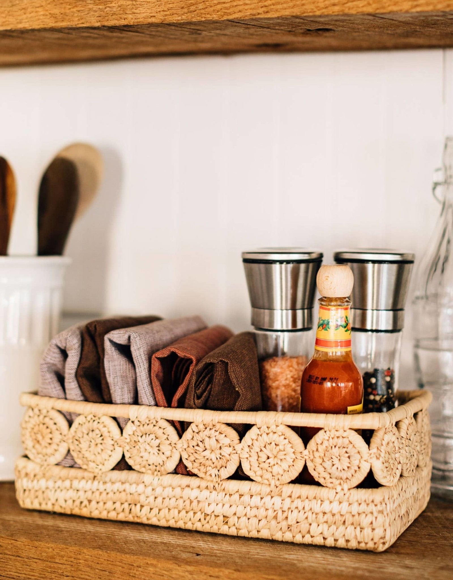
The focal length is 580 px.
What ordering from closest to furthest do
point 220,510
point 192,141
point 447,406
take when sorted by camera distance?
point 220,510, point 447,406, point 192,141

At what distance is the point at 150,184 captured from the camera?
93 cm

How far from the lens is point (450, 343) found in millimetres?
775

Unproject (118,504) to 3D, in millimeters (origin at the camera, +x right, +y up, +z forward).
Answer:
(-121, -241, 655)

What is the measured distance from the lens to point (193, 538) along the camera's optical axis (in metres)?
0.62

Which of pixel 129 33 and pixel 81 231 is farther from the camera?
pixel 81 231

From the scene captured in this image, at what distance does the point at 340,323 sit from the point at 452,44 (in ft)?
1.52

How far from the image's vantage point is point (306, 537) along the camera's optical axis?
1.95 ft

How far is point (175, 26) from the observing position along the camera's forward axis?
66 centimetres

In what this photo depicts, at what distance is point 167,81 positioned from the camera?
36.4 inches

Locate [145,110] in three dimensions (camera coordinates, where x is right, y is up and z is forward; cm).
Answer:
(-13, 29, 93)

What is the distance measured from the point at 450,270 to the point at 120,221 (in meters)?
0.51

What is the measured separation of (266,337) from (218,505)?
198 mm

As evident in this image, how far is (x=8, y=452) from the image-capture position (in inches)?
30.9

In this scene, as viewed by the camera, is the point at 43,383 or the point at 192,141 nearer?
the point at 43,383

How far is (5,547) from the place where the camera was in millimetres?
618

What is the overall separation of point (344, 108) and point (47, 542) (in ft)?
2.26

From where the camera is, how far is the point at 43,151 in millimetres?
979

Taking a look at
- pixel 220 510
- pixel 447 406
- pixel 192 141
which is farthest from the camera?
pixel 192 141

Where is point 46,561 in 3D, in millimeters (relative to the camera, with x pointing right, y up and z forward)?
(-187, -280, 603)

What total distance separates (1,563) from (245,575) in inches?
10.6

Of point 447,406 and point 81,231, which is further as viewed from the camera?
point 81,231

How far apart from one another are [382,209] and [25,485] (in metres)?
0.60
